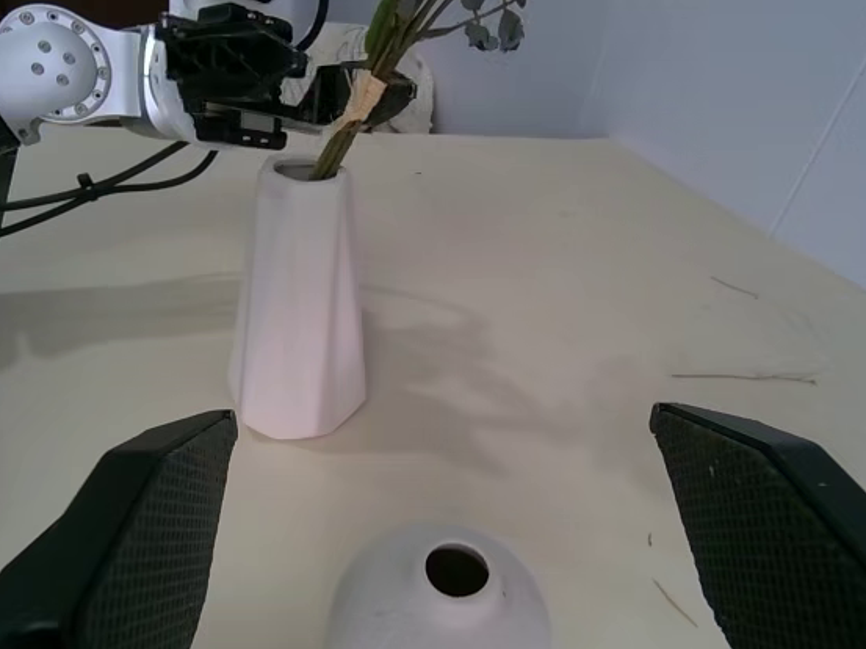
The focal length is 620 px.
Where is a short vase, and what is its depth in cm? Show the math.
Pixel: (436, 640)
Edges: (326, 637), (550, 637)
Size in the image = 550 - 326 = 224 px
Real size ≈ 6.5 cm
Depth = focal length × real size / size in the image = 620 × 6.5 / 224 = 18.0 cm
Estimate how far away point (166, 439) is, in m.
0.08
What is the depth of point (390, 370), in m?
0.39
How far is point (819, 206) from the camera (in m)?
0.64
